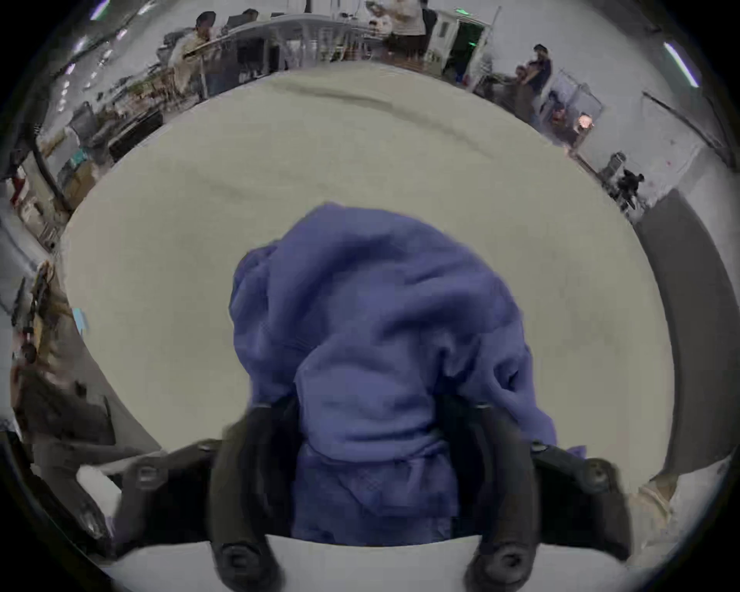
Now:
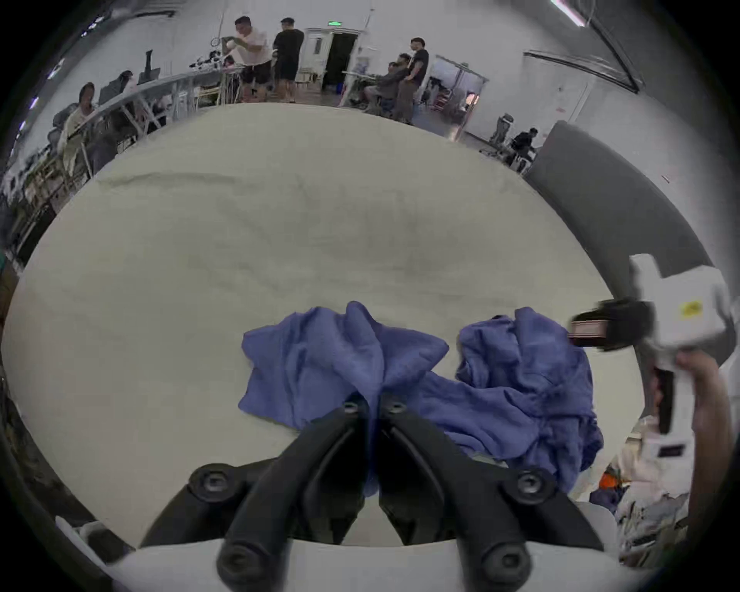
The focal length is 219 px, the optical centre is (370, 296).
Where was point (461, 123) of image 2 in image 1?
[573, 145]
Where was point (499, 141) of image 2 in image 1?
[608, 175]
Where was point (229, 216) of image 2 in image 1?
[516, 198]
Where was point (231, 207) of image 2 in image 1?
[511, 189]
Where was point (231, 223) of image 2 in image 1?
[521, 206]
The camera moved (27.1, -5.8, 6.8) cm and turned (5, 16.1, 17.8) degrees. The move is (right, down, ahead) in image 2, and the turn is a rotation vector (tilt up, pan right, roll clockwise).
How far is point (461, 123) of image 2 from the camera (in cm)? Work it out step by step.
In image 1: (573, 145)
Lens distortion: too large to triangulate
Depth ≈ 509.6 cm
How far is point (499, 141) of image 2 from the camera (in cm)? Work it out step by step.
In image 1: (608, 175)
Lens distortion: too large to triangulate
Depth ≈ 333.0 cm
